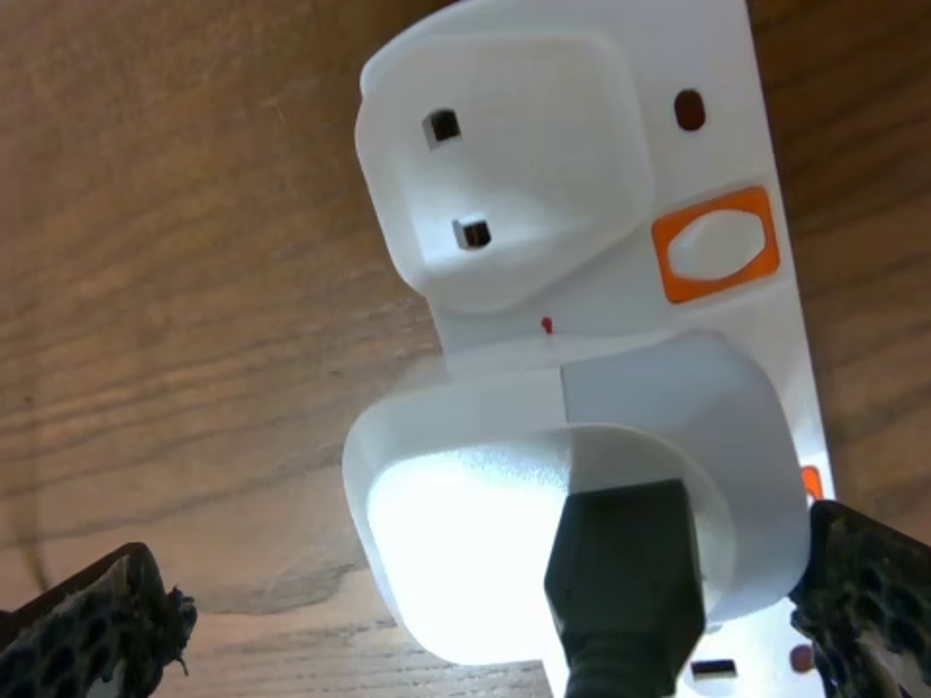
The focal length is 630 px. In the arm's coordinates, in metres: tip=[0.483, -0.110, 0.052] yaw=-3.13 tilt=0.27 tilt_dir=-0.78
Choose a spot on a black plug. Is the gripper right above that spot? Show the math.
Black plug: at (620, 578)
Spot straight below the gripper: (460, 564)
Offset right in the picture ≈ 0.022 m
Offset up in the picture ≈ 0.016 m (measured in the arm's xy plane; from this camera angle, the point appears below the landing spot)
Picture right, in the arm's axes = (cos(yaw), sin(yaw)) = (cos(-3.13), sin(-3.13)) = (-1.000, -0.012)
Picture up, in the arm's axes = (-sin(yaw), cos(yaw)) = (0.012, -1.000)
Move = offset right × picture right + offset up × picture up = 0.022 × (-1.000, -0.012) + 0.016 × (0.012, -1.000) = (-0.022, -0.016) m
Goal = tip + move = (0.483, -0.110) + (-0.022, -0.016) = (0.461, -0.126) m
Length of the move = √((-0.022)² + (-0.016)²) = 0.027 m
Lined up (within 0.02 m)? 0.027 ≥ 0.02, so no
